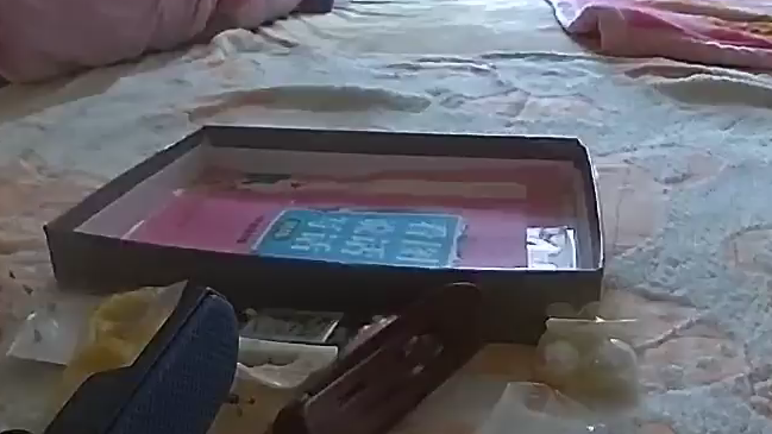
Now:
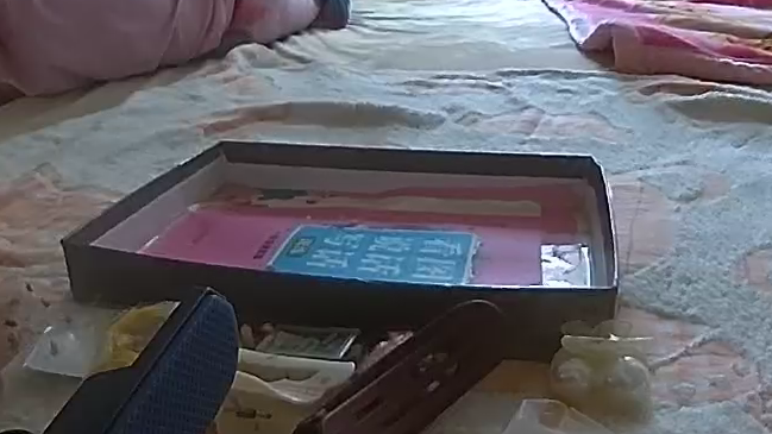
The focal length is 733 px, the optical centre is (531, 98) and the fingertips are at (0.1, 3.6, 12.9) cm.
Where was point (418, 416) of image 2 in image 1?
[402, 400]
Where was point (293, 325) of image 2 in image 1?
[275, 308]
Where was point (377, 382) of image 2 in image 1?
[361, 366]
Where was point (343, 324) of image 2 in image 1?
[326, 307]
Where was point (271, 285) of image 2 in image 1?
[255, 270]
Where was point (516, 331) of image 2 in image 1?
[501, 313]
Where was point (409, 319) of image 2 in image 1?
[394, 302]
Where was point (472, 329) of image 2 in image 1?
[457, 312]
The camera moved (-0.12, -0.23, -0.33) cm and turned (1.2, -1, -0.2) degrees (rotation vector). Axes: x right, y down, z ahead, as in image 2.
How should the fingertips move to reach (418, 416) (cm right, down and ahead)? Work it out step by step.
In image 1: (402, 400)
Lens distortion: too large to triangulate
Depth ≈ 26.2 cm
Right of the camera ≈ -4.4 cm
Down from the camera ≈ 12.3 cm
Offset = (right, down, depth) - fingertips = (-4.4, 12.3, 26.2) - (0.1, 3.6, 12.9) = (-4.5, 8.7, 13.3) cm
Would closing now pinch that exact spot? no
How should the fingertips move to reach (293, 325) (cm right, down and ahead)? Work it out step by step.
In image 1: (275, 308)
Lens distortion: too large to triangulate
Depth ≈ 33.2 cm
Right of the camera ≈ -11.6 cm
Down from the camera ≈ 11.1 cm
Offset = (right, down, depth) - fingertips = (-11.6, 11.1, 33.2) - (0.1, 3.6, 12.9) = (-11.7, 7.5, 20.3) cm
Would closing now pinch that exact spot? no
